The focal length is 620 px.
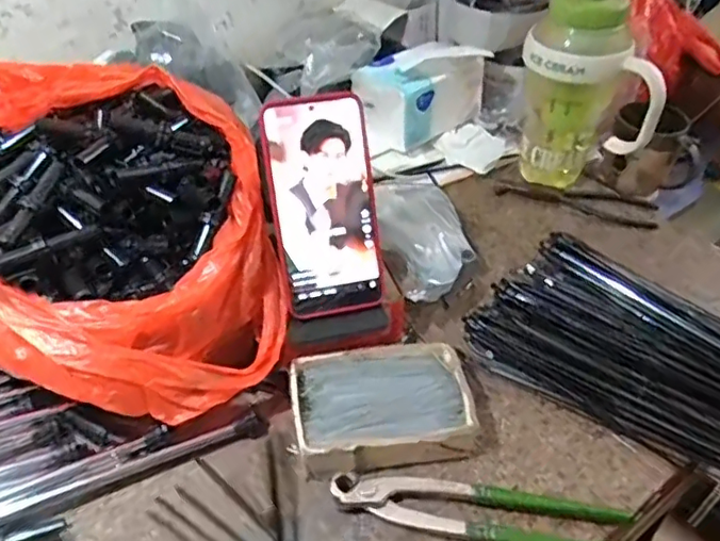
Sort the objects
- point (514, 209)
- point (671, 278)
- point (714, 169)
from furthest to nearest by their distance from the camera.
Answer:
1. point (714, 169)
2. point (514, 209)
3. point (671, 278)

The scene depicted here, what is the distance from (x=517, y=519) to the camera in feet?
1.388

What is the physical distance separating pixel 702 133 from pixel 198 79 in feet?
2.725

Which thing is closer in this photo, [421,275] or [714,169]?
[421,275]

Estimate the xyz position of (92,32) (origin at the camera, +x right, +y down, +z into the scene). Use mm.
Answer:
(-293, -261, 681)

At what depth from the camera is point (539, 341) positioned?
0.524m

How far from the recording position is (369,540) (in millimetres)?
414

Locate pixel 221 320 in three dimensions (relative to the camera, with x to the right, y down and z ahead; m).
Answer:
(-0.100, 0.036, 0.449)

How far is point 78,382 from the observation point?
0.413m

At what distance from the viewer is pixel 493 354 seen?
0.529 meters

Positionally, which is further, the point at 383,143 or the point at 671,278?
the point at 383,143

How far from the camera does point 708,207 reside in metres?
1.101

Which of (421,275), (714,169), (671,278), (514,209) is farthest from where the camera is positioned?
(714,169)

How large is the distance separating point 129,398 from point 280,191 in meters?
0.180

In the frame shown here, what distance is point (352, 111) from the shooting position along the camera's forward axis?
1.508 feet

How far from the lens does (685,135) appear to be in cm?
74.8

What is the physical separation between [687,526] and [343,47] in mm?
1111

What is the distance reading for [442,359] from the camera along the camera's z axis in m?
0.495

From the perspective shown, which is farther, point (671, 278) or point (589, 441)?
point (671, 278)

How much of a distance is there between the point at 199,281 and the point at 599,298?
35.6 centimetres

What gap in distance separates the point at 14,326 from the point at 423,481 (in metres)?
0.293

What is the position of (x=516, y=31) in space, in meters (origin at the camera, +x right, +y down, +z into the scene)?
(0.188, -0.289, 0.750)

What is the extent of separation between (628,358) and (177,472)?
0.371m
